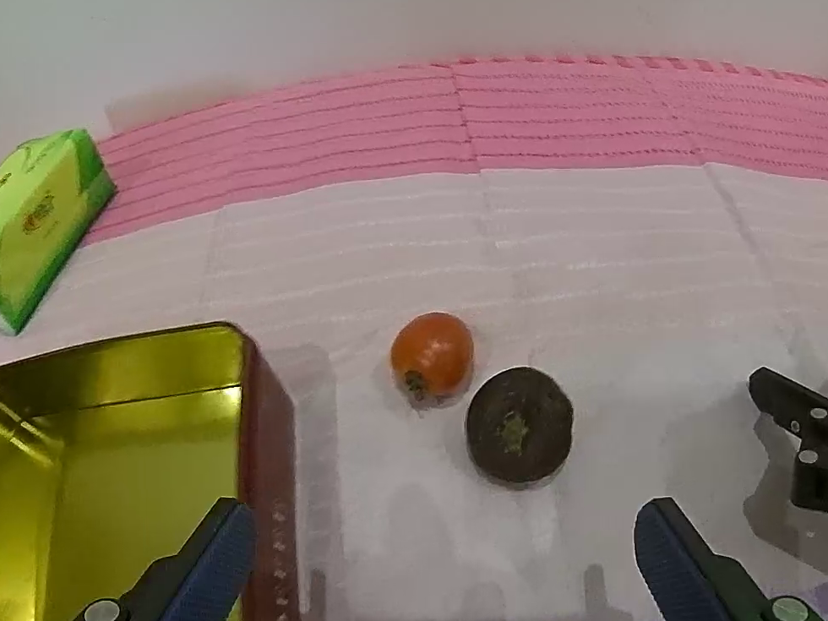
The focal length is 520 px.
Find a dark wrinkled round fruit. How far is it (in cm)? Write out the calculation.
Position in the image: (521, 417)
Opposite edges: (519, 367), (519, 485)
Size in pixels = 485 - 367 = 118 px
Physical size ≈ 4.2 cm
Distance from the camera = focal length × physical size / size in pixels = 520 × 4.2 / 118 = 18.5 cm
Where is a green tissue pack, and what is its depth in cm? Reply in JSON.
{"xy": [19, 257], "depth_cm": 23.8}
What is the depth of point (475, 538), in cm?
17.9
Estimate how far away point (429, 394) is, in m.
0.200
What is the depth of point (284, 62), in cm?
34.6
